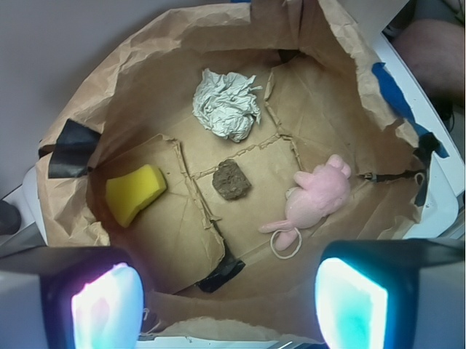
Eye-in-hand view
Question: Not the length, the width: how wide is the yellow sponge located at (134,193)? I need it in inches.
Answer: 1.5 inches

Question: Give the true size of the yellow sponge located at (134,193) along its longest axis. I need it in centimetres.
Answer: 6.0 centimetres

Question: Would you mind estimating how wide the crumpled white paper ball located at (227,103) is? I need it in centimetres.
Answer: 6.8 centimetres

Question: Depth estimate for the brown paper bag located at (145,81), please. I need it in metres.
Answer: 0.213 metres

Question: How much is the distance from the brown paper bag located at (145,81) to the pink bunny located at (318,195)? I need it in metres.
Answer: 0.182 metres

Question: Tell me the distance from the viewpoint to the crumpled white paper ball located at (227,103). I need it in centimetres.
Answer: 21.5 centimetres

